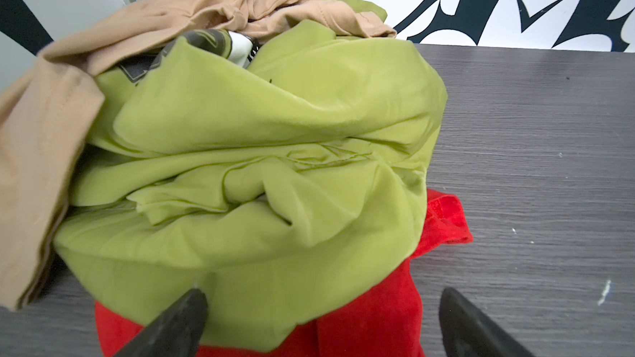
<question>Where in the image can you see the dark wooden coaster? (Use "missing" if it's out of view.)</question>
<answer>missing</answer>
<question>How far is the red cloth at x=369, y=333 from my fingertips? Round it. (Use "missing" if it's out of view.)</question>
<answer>5cm.</answer>
